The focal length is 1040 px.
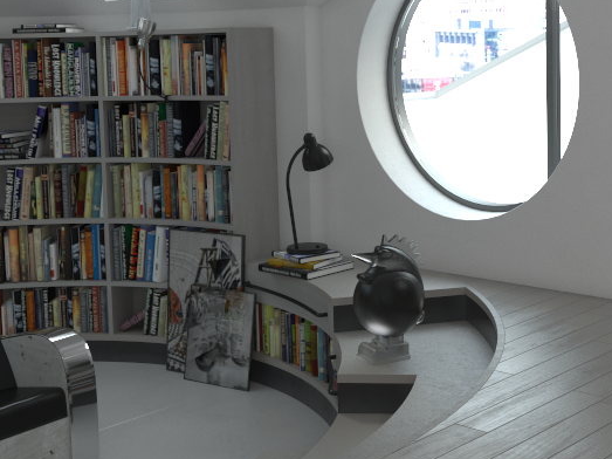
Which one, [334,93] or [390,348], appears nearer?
[390,348]

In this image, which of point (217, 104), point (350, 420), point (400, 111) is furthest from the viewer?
point (400, 111)

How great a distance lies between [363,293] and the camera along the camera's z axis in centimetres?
462

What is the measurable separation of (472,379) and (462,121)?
21505mm

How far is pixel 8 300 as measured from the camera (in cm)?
680

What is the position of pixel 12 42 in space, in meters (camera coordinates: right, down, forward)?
(-1.80, -1.15, 6.46)

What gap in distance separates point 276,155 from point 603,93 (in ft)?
7.17

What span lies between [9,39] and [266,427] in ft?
10.1

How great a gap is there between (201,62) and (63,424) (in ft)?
7.66

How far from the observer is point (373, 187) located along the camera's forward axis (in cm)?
593

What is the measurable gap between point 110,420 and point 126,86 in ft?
6.65

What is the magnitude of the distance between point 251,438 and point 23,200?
232cm

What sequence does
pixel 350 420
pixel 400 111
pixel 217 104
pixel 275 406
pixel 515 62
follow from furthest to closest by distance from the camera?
pixel 515 62 → pixel 400 111 → pixel 217 104 → pixel 275 406 → pixel 350 420

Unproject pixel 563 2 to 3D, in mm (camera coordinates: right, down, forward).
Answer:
(1239, -1088, 4853)

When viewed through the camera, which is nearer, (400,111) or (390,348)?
(390,348)

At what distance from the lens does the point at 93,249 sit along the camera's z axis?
262 inches

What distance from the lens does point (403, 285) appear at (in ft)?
15.1

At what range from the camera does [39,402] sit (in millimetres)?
4707

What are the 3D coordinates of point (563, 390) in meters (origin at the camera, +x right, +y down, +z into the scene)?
(0.91, 0.57, 3.68)

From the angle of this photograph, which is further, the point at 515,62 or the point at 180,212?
the point at 515,62

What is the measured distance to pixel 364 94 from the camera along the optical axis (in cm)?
595

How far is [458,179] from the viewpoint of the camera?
25.5m

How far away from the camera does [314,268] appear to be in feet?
18.5
